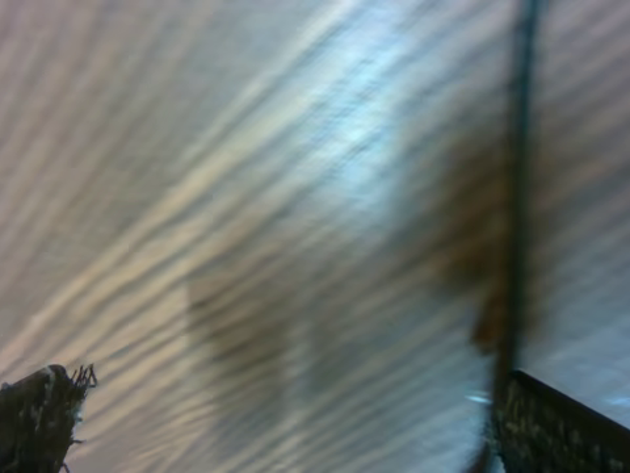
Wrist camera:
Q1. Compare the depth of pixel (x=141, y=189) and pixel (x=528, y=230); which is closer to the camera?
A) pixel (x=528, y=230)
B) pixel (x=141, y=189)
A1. A

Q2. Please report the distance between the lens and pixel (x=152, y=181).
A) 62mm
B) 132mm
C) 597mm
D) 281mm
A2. B

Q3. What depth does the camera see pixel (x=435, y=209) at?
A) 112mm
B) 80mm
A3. A

